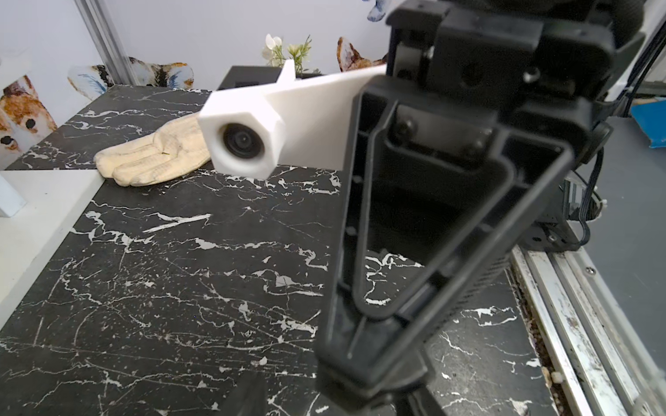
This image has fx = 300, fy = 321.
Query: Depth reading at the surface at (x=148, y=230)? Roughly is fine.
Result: I'd say 366mm.
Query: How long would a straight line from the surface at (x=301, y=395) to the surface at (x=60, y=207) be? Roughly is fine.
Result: Best guess: 373mm.
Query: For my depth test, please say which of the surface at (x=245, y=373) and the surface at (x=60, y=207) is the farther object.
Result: The surface at (x=60, y=207) is deeper.
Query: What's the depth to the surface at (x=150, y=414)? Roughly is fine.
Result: Estimated at 234mm.
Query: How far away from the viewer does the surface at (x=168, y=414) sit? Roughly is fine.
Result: Maybe 234mm.
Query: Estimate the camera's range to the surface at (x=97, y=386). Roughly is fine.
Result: 246mm or so.
